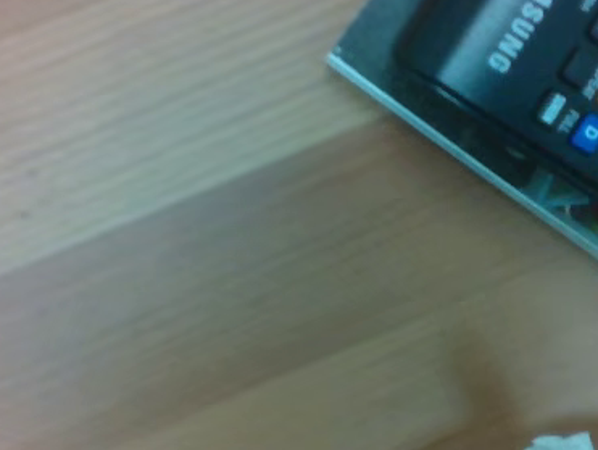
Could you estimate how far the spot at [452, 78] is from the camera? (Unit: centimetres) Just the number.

19.7

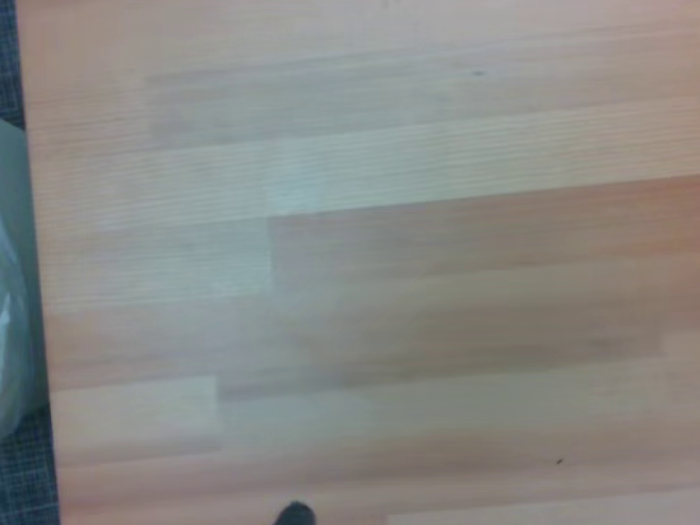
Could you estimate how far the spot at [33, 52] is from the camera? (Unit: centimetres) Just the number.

43.9

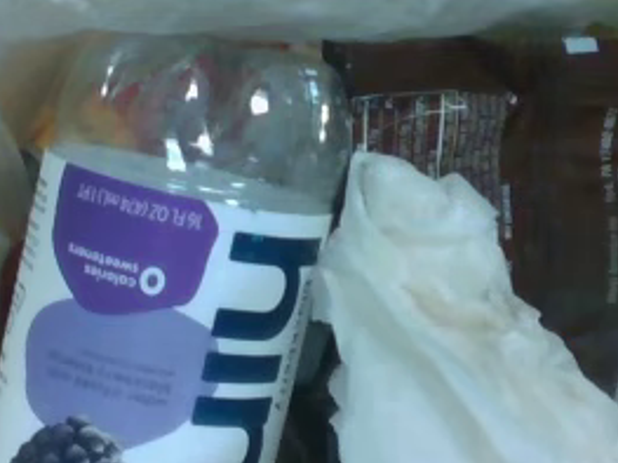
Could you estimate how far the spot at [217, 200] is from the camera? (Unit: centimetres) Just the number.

29.4

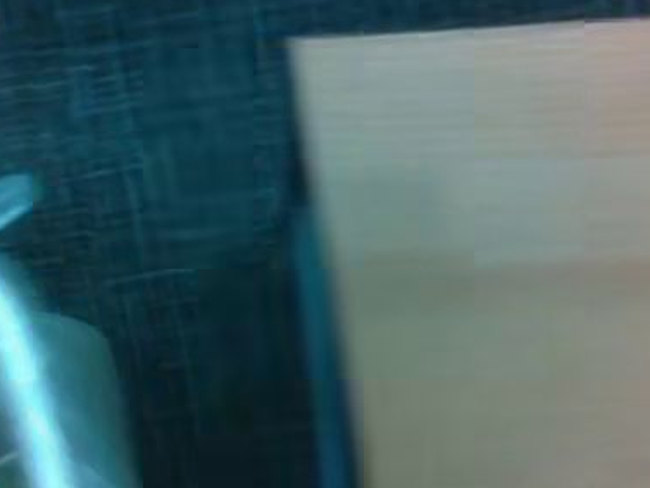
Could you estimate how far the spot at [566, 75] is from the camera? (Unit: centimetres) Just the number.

33.8

